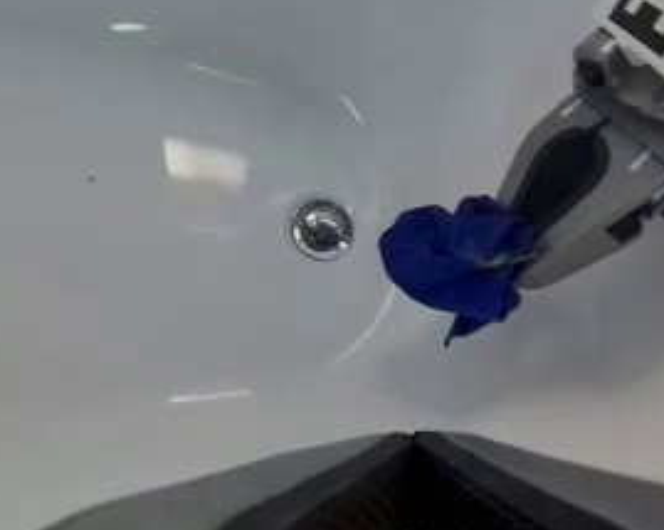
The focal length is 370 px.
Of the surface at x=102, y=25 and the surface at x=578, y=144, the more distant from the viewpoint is the surface at x=102, y=25.
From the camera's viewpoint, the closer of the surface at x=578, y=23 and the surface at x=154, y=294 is the surface at x=578, y=23.
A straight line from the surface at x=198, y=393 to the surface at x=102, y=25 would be 37.4 centimetres long.
